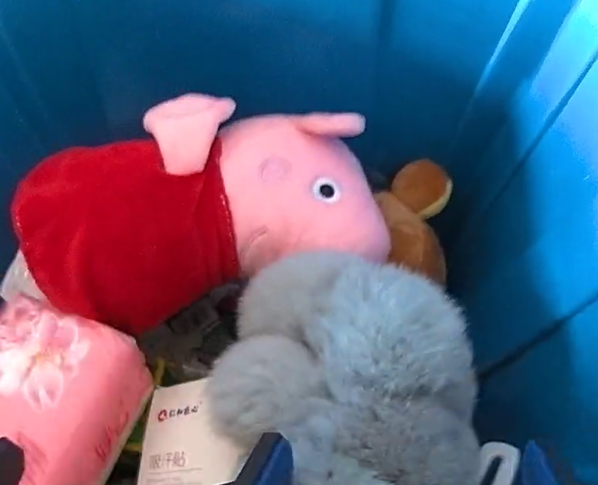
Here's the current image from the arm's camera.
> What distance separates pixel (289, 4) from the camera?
22.2cm.
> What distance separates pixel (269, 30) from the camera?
23.5cm.
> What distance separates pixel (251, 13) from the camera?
22.8cm.
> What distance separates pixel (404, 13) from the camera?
21.6cm.
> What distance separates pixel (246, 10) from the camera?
22.6cm.
